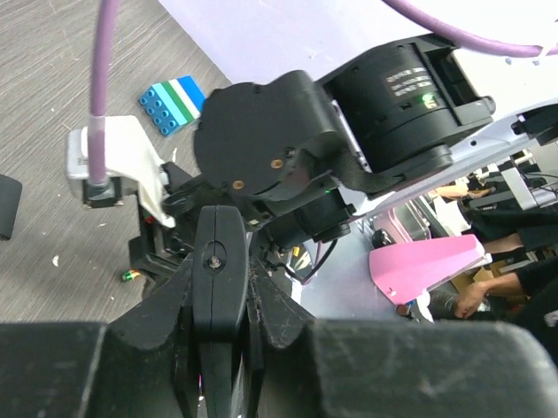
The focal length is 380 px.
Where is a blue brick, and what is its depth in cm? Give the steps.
Position in the image: (157, 104)
Edge pixels: (148, 90), (177, 131)
Span in pixels = √((177 - 148)² + (131 - 90)²) = 50 px
Physical span ≈ 6.5 cm
Depth = focal length · physical span / span in pixels = 380 · 6.5 / 50 = 49.4 cm
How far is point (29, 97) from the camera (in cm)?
39.5
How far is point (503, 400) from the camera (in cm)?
3.0
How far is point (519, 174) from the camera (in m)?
0.841
